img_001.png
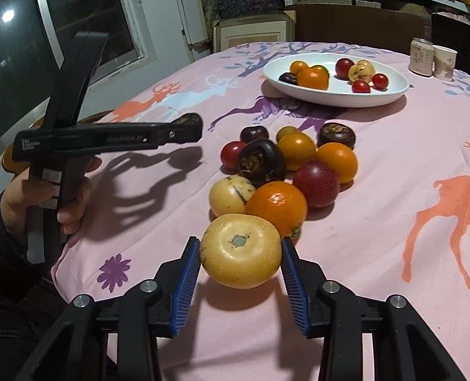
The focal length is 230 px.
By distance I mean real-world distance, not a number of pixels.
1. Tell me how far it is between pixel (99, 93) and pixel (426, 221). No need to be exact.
58 inches
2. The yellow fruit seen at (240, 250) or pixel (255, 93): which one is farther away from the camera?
pixel (255, 93)
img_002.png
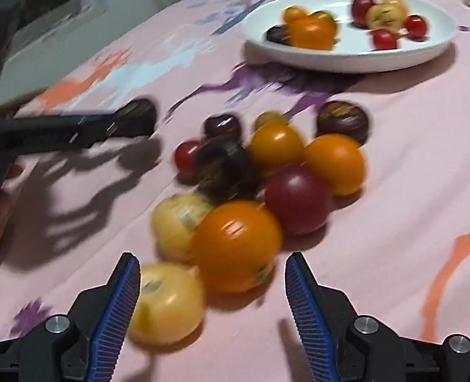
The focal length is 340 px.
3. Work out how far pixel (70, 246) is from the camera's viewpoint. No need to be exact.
9 inches
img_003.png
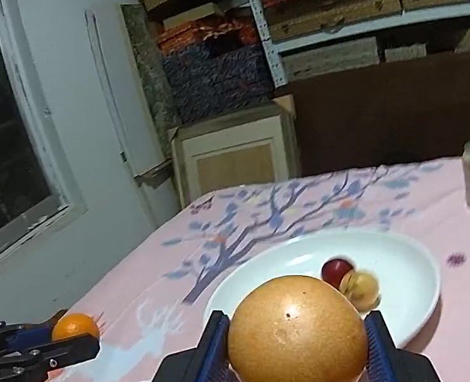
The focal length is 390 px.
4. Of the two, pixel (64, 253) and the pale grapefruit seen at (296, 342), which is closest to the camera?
the pale grapefruit seen at (296, 342)
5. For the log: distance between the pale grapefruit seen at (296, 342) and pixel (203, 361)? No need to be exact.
1 inch
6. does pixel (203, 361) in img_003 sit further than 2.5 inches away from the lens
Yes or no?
yes
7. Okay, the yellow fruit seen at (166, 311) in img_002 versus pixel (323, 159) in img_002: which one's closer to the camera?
the yellow fruit seen at (166, 311) in img_002
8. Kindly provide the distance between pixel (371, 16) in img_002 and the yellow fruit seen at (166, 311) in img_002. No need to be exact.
14 inches
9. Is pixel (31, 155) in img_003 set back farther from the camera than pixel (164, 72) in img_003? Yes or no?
no
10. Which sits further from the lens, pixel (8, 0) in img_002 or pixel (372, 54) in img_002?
pixel (372, 54) in img_002
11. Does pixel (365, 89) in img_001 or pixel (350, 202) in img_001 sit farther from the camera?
pixel (365, 89) in img_001
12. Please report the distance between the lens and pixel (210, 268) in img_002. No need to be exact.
6 inches
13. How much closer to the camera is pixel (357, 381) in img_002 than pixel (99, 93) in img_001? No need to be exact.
41 inches
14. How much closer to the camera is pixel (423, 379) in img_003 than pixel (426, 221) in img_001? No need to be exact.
3 inches
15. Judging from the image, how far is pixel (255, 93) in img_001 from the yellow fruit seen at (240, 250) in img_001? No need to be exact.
13 inches
